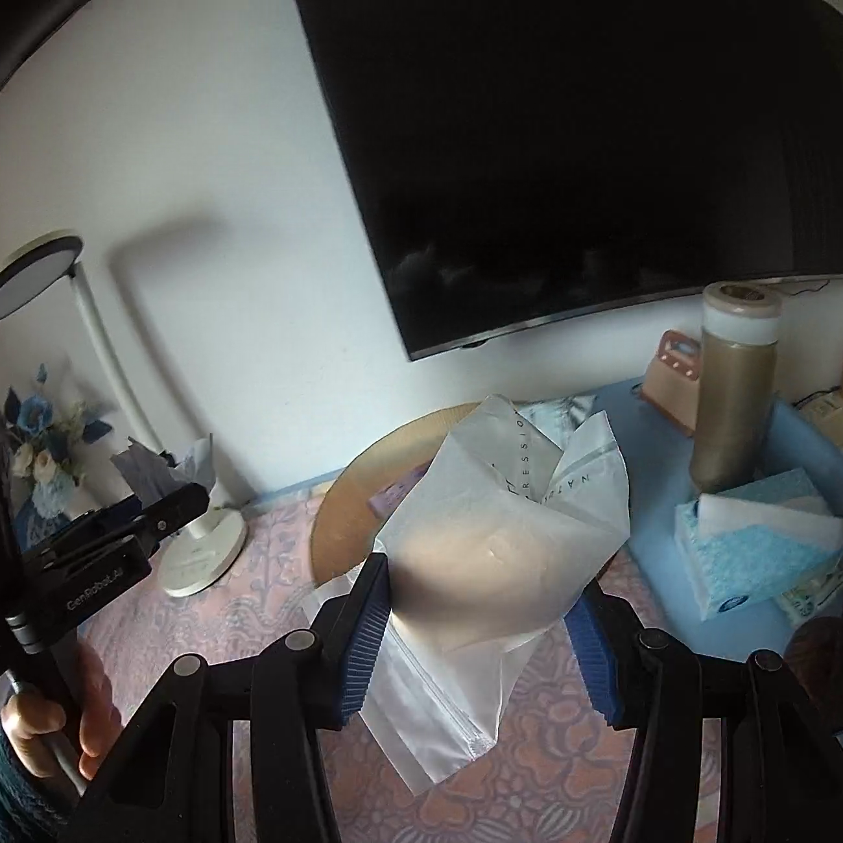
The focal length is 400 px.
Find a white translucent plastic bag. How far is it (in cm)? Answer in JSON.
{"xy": [493, 545], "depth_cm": 10.2}
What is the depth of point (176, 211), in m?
0.291
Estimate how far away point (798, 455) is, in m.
0.283
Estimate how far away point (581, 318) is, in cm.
46.9
